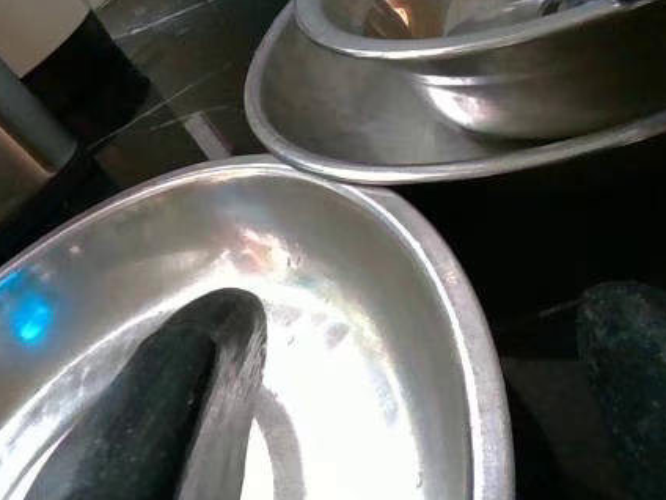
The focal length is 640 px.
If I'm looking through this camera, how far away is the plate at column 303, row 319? 6.3 in
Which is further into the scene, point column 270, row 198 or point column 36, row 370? point column 36, row 370
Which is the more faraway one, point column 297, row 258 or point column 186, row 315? point column 297, row 258
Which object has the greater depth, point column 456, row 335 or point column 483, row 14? point column 483, row 14
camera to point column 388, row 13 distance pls 7.1 in
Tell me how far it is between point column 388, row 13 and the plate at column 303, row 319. 3.6 in
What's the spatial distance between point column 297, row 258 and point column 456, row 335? 3.0 in
